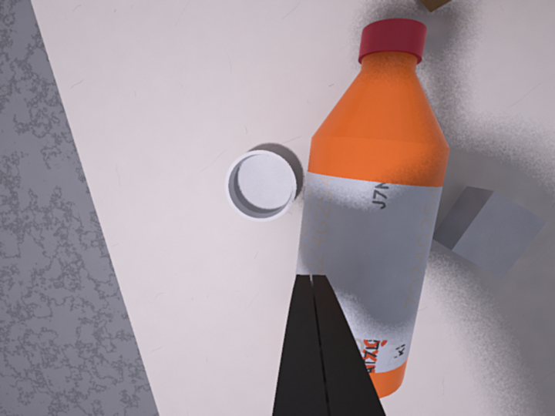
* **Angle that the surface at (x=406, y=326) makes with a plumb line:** 50 deg
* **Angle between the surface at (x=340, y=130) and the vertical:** 38 deg
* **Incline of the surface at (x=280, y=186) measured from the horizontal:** 0 deg
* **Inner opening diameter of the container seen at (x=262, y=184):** 1.5 in
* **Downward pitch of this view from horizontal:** 79 deg
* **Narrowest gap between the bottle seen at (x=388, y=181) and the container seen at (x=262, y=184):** 0.3 in
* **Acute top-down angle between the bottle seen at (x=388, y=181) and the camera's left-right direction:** 84 deg
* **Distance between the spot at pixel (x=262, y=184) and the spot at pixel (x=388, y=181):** 3.5 in
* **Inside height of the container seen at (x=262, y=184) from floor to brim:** 0.6 in
